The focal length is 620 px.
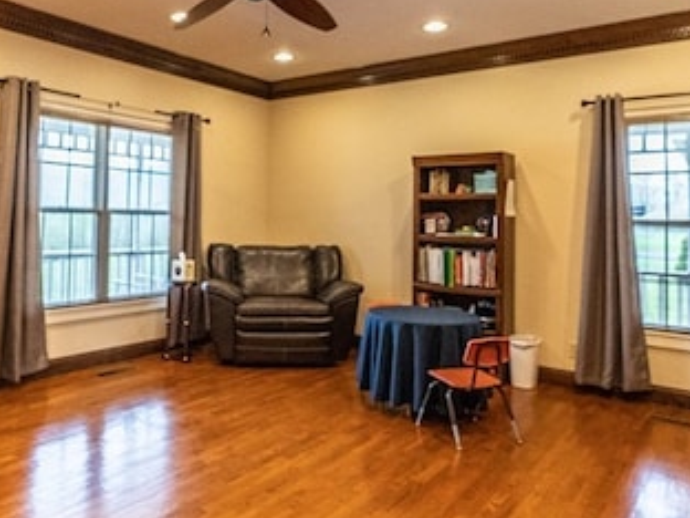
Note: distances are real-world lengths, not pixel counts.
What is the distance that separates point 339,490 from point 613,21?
393cm

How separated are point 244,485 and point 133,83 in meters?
3.76

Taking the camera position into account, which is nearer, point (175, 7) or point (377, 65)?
point (175, 7)

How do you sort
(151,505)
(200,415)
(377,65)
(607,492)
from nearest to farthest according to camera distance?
(151,505), (607,492), (200,415), (377,65)

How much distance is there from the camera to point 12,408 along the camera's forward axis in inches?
160

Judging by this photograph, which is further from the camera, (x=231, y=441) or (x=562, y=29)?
(x=562, y=29)

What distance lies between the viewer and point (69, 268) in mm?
5056

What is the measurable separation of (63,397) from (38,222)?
1.31 m

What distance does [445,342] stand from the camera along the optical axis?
166 inches

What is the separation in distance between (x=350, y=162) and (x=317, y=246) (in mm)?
935

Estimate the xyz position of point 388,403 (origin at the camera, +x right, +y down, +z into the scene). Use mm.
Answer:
(259, 973, 4495)

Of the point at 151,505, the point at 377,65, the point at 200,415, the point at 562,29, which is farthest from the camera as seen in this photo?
the point at 377,65

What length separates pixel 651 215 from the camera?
513 cm

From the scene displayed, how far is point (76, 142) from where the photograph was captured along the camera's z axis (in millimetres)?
5018

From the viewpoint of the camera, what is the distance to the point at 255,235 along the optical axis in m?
6.95

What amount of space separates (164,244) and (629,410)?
13.2 ft

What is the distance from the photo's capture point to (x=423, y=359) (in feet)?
13.8

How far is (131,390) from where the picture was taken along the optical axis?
464 centimetres

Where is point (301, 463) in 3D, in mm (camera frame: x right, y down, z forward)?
(-260, 1085, 3490)

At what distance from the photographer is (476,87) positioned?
18.7 feet

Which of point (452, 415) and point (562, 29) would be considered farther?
point (562, 29)

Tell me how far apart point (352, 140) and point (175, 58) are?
197cm

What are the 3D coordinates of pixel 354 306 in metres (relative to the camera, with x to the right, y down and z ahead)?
(0.05, 0.42, 5.94)
